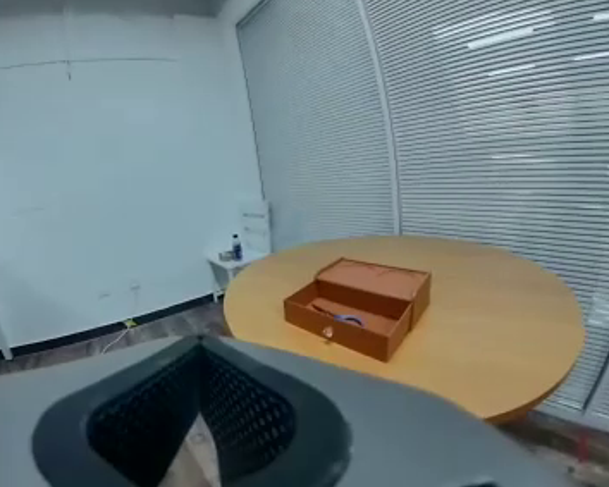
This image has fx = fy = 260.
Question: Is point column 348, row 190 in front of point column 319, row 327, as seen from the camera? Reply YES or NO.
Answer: NO

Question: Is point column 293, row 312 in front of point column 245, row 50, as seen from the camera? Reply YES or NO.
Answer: YES

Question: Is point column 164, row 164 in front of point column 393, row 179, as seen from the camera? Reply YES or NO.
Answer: NO

